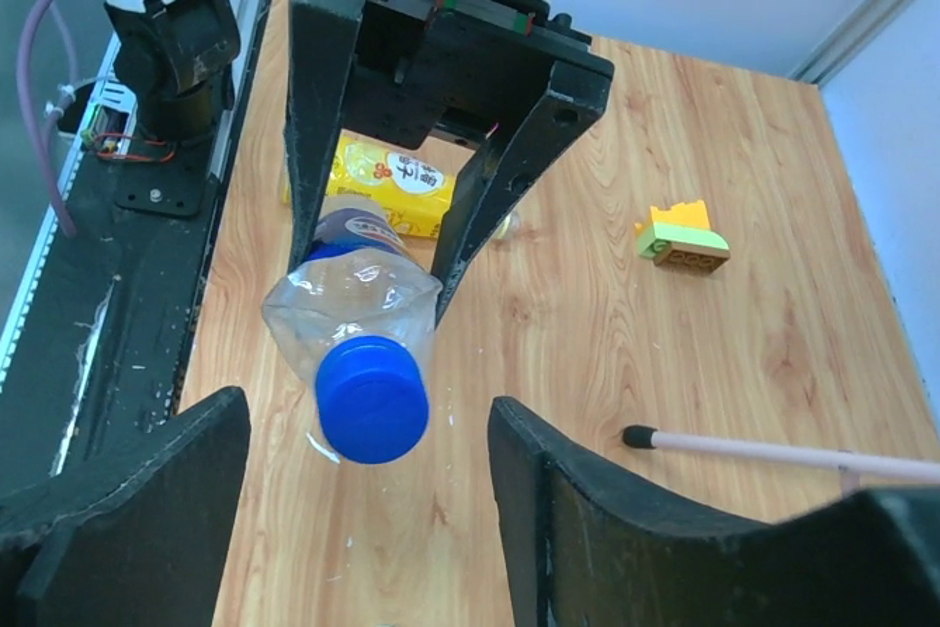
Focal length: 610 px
If a flash went off at the camera, which object would its light reach first, the blue cap @ <368, 387> or the yellow bottle @ <381, 175>?
Answer: the blue cap
Cropping away the lower part of the picture bit by bit, which of the yellow bottle @ <381, 175> or the blue cap @ <368, 387> is the last to remain?
Answer: the yellow bottle
